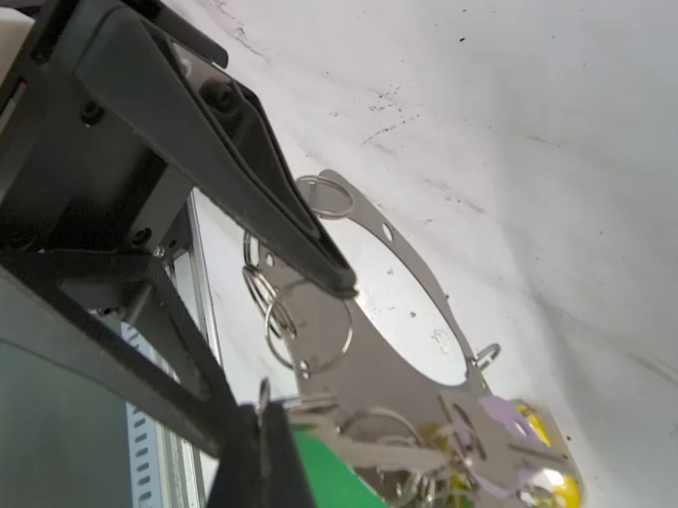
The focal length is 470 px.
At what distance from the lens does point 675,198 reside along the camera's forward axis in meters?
0.268

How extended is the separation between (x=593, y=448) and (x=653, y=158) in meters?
0.140

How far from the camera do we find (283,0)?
441 mm

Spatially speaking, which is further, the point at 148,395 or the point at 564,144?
the point at 564,144

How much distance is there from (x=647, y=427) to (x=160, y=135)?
0.853ft

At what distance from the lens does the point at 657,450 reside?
26.1 cm

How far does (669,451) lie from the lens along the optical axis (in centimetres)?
25.9

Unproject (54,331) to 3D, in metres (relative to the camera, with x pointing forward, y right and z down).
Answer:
(0.111, -0.071, 0.018)

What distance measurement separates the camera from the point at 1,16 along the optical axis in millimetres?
101

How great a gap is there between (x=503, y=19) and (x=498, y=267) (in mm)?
159

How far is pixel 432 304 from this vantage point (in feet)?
1.055

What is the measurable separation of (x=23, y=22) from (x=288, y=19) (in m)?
0.365

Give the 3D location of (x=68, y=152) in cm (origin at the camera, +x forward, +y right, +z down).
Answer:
(11.6, -7.4, -2.5)

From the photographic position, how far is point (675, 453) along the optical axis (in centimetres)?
25.8

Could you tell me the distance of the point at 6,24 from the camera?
0.102 metres

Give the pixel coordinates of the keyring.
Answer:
(385, 380)

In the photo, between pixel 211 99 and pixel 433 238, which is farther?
pixel 433 238
